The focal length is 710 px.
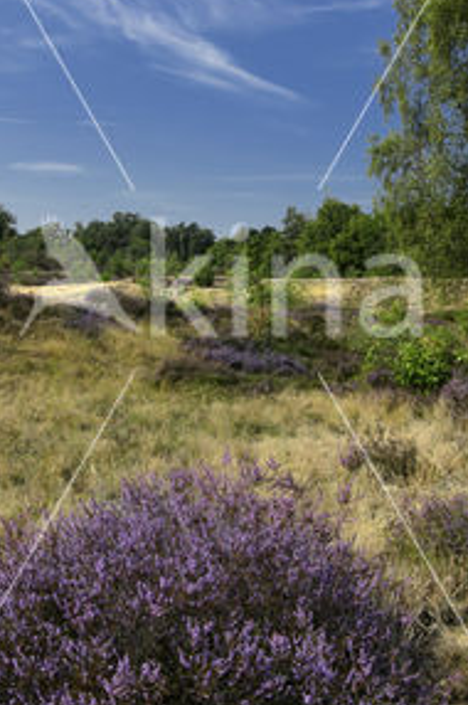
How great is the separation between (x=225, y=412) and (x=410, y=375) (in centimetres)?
362

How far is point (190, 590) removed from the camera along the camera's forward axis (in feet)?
9.57

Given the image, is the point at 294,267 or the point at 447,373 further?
the point at 294,267

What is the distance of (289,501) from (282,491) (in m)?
0.48

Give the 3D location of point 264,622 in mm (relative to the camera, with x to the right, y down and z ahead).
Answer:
(122, 1066, 2979)

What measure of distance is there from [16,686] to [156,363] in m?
14.8

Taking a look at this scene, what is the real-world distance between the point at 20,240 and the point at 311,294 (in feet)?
45.6

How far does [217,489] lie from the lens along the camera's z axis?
4.08m

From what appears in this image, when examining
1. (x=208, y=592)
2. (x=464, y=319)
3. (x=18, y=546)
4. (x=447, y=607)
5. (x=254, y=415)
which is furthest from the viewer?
(x=464, y=319)

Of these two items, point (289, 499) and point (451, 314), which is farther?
point (451, 314)

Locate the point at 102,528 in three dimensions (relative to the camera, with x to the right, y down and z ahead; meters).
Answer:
(-0.66, 0.86, 3.65)

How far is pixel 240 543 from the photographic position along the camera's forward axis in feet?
10.7

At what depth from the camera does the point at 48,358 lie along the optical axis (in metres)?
17.3

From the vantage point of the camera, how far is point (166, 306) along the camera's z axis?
25.3 meters

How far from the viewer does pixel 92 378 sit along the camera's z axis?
52.4ft

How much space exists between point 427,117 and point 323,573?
1023 inches

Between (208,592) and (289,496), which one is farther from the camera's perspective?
(289,496)

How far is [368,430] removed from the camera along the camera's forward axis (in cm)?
997

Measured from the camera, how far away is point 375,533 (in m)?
5.42

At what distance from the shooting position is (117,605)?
9.71ft

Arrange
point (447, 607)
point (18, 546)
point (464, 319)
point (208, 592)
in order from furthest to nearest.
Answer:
point (464, 319) > point (447, 607) > point (18, 546) > point (208, 592)

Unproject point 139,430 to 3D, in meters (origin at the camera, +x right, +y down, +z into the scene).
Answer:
(-1.43, 1.13, 10.85)

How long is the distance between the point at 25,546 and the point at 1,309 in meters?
17.8
